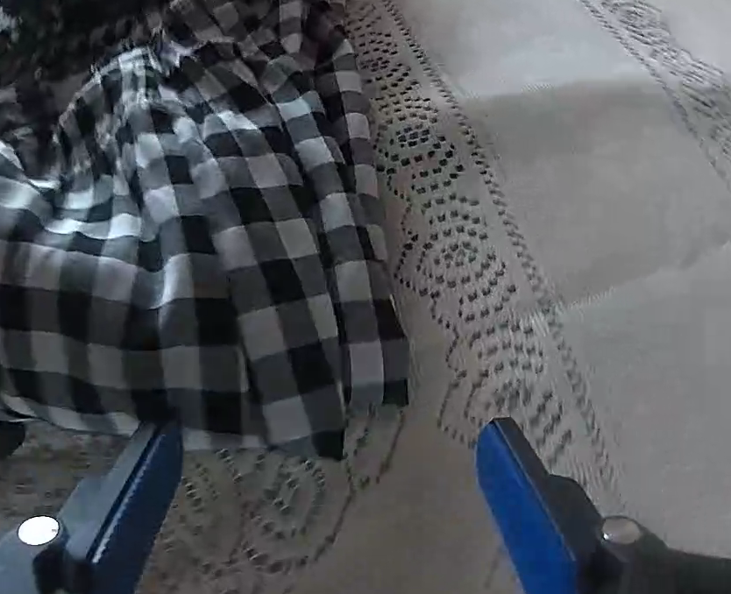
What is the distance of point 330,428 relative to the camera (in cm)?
12.9

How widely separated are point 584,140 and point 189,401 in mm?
153

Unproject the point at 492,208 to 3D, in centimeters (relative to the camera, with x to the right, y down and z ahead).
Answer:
(4.0, -2.8, 16.6)

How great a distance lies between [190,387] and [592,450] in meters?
0.108

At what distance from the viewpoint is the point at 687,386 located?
141mm

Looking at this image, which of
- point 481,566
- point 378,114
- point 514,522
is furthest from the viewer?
point 378,114

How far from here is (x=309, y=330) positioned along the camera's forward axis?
12.8 cm

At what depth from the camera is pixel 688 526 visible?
0.412 ft

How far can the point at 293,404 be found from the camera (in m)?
0.127

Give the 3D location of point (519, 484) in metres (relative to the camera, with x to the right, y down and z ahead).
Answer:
(0.029, 0.034, 0.093)

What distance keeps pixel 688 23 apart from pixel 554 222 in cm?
14.5

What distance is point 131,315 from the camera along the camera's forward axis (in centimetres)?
11.9

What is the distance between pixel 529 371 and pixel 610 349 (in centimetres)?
2.7

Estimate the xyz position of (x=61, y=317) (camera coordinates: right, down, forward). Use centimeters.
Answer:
(-7.4, 0.5, 11.7)

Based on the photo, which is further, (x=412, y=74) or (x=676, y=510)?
(x=412, y=74)

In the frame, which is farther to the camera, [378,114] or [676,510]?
[378,114]

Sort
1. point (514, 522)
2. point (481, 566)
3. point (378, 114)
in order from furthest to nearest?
point (378, 114) > point (481, 566) > point (514, 522)

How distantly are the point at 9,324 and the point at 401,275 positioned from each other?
0.362ft

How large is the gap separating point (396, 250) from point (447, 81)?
7.3 centimetres

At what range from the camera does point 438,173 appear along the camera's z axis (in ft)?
0.562

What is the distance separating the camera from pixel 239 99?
0.161m

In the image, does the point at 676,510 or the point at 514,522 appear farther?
the point at 676,510

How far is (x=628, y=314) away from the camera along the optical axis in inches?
5.96
